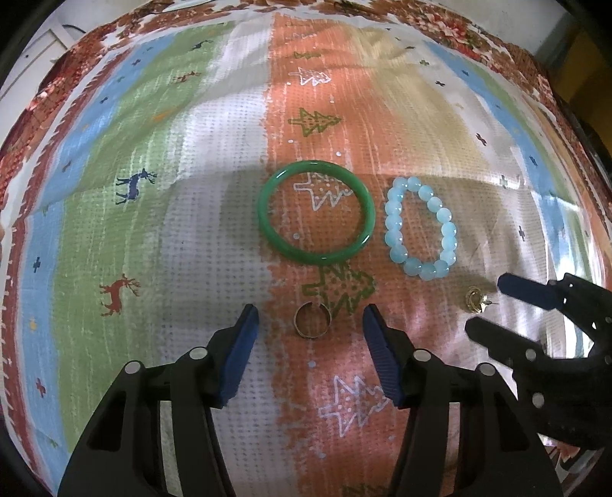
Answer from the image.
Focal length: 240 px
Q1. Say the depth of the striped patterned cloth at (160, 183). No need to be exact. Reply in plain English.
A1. The distance from the camera to the striped patterned cloth at (160, 183) is 14 centimeters.

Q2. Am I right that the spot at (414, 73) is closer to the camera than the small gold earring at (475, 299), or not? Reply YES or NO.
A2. NO

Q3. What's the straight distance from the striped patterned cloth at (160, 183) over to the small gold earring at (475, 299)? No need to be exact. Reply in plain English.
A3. A string stretched from the striped patterned cloth at (160, 183) to the small gold earring at (475, 299) would measure 24 centimeters.

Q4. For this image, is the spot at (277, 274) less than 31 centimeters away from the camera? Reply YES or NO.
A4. YES

